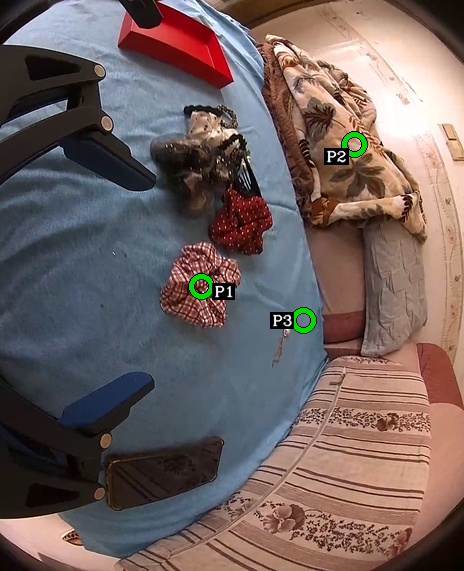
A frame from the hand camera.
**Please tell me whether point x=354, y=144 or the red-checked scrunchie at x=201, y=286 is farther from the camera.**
Point x=354, y=144.

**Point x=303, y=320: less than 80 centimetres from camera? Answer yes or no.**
Yes.

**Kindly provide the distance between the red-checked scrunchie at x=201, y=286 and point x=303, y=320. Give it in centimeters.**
Roughly 33.7 centimetres.

